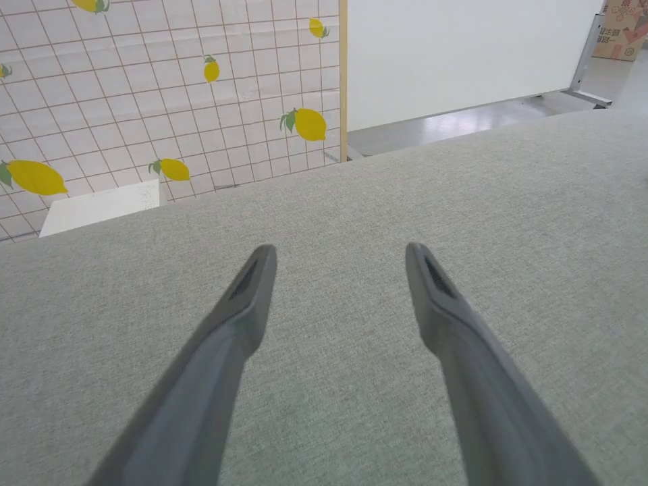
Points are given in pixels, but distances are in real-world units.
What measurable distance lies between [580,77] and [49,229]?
183.9cm

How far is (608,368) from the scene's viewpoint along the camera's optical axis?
0.518 feet

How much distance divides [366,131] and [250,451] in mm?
1073

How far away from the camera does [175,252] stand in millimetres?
240

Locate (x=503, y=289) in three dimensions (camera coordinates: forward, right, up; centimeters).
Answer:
(19.7, 10.8, -2.8)

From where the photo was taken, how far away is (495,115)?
125.7 centimetres

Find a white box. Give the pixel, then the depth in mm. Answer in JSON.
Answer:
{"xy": [100, 206], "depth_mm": 687}

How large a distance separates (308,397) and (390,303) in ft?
0.230

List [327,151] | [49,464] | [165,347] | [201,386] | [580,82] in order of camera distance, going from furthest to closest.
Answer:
[580,82] → [327,151] → [165,347] → [49,464] → [201,386]

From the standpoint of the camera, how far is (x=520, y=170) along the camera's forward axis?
0.990ft

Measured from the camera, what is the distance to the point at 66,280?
0.226 metres

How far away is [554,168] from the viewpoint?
12.18 inches

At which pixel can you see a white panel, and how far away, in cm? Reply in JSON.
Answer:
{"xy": [471, 54], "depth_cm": 105.2}

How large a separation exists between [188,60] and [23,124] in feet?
1.078

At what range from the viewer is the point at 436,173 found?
0.303 meters

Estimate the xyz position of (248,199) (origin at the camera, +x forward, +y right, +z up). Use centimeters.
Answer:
(28.6, -6.6, 3.8)

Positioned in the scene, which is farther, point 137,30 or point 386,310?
point 137,30

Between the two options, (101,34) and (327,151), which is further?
(327,151)

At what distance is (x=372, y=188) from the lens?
0.289 meters
